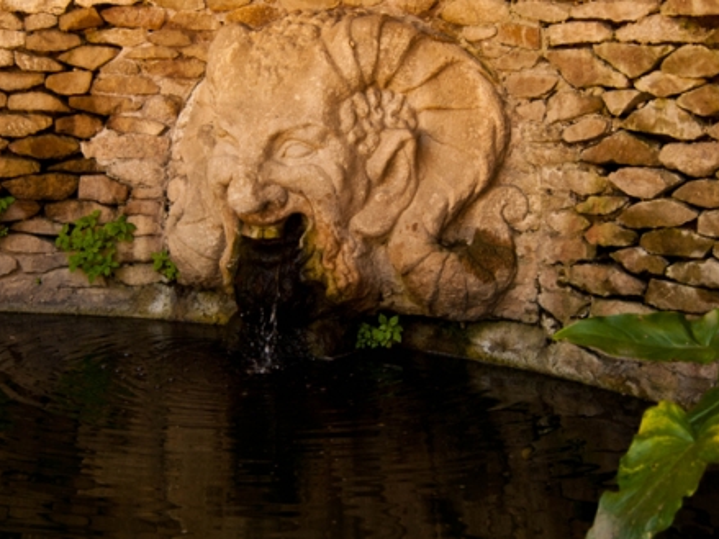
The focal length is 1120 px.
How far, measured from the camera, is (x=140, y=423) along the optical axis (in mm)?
3665

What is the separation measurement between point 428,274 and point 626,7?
126 cm

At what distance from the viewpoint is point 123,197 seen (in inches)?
209

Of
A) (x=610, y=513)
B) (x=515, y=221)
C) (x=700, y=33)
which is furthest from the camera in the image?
(x=515, y=221)

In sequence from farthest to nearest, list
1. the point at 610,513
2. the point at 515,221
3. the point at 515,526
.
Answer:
1. the point at 515,221
2. the point at 515,526
3. the point at 610,513

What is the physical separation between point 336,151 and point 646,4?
4.08ft

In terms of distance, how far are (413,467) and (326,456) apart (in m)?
0.27

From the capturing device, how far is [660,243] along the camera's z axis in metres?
4.08

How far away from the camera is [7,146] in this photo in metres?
5.23

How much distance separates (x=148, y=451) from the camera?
11.2 ft

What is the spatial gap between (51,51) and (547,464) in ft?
10.2

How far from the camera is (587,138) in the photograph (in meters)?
4.27

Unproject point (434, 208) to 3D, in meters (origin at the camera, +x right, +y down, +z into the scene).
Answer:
(0.30, -0.24, 4.48)

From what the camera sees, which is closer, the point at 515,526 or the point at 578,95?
the point at 515,526

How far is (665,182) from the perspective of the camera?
403 cm

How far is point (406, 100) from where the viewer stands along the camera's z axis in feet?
14.6

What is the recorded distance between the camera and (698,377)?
3923 millimetres

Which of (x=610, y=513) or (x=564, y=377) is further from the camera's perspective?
(x=564, y=377)

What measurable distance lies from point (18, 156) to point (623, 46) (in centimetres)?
283

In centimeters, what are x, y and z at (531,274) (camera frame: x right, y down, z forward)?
(70, 2, 459)

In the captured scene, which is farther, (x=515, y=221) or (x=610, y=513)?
(x=515, y=221)

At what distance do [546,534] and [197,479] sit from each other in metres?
0.99

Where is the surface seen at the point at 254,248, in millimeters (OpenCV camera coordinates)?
(-426, -87, 4545)
